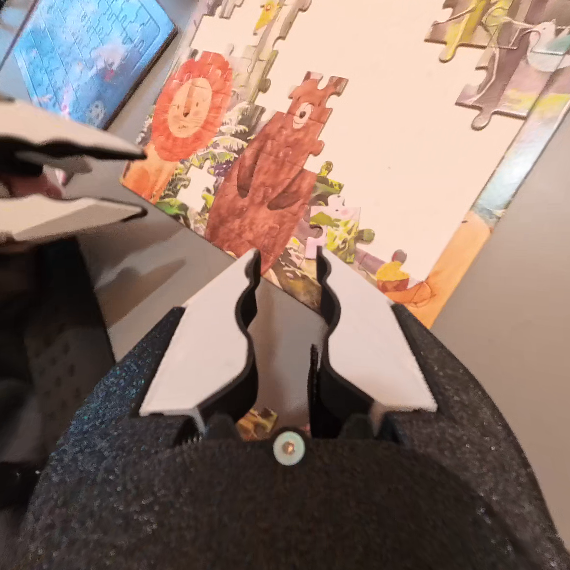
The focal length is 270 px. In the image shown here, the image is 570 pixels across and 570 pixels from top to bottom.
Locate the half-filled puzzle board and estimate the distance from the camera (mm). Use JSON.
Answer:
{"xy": [370, 97], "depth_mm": 163}

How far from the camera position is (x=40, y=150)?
0.152 meters

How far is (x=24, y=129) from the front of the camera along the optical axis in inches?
5.74

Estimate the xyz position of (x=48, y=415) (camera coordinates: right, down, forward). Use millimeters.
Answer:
(-212, 117, 252)

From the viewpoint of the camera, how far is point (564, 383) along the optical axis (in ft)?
0.377

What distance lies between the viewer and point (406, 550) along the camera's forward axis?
0.133 feet

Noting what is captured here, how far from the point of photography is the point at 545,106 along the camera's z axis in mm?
124

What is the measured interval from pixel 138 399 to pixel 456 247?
0.152 m

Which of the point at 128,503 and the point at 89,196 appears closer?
the point at 128,503

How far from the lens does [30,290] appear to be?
27.3 cm

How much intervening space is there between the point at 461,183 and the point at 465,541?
0.493 feet

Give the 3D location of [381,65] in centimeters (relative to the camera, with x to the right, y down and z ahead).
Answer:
(6.1, -13.8, 16.1)

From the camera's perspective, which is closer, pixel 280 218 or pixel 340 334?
pixel 340 334

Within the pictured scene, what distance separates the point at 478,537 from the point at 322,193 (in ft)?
0.539

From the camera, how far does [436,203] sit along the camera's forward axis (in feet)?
0.467

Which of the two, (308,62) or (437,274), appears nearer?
(437,274)

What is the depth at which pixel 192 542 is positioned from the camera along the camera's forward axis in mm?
42

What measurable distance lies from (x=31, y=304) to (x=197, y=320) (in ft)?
0.991
